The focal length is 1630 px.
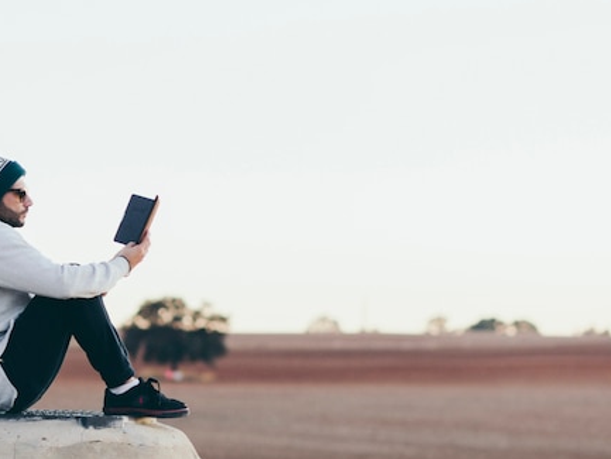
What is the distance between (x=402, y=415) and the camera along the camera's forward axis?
41.7 meters

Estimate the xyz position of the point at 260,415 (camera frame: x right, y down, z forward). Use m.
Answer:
(-1.13, 4.67, 40.85)

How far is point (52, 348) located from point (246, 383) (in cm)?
4685

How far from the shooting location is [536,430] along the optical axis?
38.3 meters

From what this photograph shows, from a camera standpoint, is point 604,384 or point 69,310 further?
point 604,384

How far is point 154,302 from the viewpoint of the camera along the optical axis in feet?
169

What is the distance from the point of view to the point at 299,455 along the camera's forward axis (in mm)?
30998

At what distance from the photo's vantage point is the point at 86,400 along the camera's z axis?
1821 inches

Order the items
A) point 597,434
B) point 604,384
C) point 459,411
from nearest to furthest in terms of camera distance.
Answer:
point 597,434
point 459,411
point 604,384

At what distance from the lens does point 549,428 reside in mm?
38656

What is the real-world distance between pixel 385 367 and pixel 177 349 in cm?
965

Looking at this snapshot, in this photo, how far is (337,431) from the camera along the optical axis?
37.2 metres

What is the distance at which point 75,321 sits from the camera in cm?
708

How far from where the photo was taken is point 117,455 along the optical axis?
723cm

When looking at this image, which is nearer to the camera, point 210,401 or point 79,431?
point 79,431

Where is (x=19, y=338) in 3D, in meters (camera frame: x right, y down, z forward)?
(-1.24, 0.47, 7.09)

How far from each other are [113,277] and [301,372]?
51508 millimetres

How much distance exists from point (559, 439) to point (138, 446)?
29.5 m

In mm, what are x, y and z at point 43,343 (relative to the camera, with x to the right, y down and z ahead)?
(-1139, 496, 7100)

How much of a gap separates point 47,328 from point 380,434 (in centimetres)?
3015

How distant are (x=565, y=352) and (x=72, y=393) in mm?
19676

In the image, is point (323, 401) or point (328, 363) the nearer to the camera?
point (323, 401)

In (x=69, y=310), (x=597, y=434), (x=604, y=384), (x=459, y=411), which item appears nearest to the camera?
(x=69, y=310)
